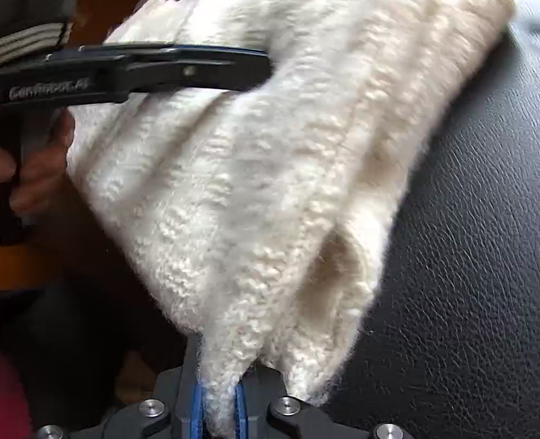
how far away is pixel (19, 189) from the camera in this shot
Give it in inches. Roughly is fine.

6 inches

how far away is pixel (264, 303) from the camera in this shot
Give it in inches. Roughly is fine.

4 inches

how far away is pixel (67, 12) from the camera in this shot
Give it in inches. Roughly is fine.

5 inches

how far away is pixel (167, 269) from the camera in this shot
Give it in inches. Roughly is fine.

5 inches

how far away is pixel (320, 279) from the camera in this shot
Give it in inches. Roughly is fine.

4 inches

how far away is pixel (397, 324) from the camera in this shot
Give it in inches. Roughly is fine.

4 inches

